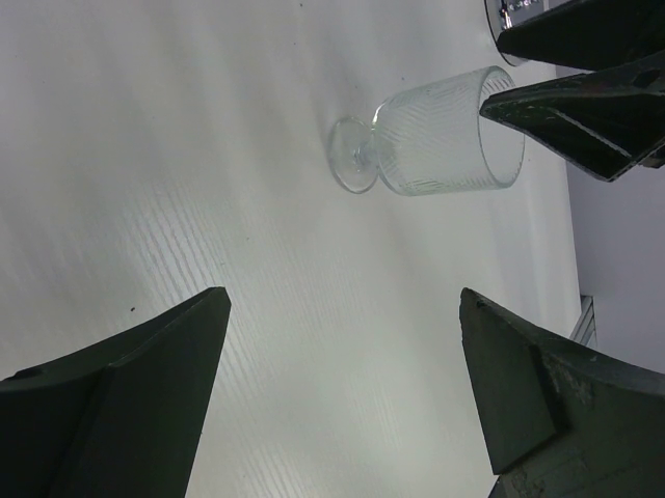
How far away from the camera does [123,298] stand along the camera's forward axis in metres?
0.189

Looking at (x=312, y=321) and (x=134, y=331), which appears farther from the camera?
(x=312, y=321)

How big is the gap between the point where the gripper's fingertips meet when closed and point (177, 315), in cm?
5.8

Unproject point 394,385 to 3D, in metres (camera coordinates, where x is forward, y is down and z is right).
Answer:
(0.342, 0.115, 0.048)

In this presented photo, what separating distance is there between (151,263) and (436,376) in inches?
11.53

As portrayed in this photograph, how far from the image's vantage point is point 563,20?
8.49 inches

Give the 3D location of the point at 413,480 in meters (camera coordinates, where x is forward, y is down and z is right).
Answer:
(0.364, 0.209, 0.068)

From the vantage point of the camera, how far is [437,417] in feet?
1.291

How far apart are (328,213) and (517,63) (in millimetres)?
404

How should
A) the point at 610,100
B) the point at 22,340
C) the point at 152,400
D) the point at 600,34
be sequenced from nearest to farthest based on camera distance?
the point at 152,400, the point at 22,340, the point at 610,100, the point at 600,34

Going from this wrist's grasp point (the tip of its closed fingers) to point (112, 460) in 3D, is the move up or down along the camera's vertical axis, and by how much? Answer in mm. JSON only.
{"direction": "down", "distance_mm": 22}

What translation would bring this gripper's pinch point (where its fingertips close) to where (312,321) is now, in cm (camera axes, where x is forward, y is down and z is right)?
(12.6, 2.9, -1.8)

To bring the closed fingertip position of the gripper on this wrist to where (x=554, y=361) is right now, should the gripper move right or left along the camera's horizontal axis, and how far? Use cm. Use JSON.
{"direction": "right", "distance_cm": 4.3}

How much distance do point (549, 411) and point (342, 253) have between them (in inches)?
8.61

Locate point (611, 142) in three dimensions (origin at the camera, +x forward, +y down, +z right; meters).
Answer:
(0.199, -0.053, 0.136)

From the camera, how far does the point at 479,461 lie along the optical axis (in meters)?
0.461

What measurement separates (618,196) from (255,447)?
0.752m

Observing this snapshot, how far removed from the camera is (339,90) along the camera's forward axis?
29.2cm

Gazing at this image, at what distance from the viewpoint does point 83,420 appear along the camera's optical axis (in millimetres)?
69

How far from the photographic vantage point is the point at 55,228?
169mm

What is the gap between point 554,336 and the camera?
0.099 metres

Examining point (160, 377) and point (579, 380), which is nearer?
point (579, 380)

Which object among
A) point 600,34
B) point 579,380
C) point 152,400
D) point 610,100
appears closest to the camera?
point 579,380

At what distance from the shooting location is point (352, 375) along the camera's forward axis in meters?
0.305

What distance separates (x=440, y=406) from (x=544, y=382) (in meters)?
0.342

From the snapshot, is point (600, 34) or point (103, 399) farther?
point (600, 34)

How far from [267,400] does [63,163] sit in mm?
168
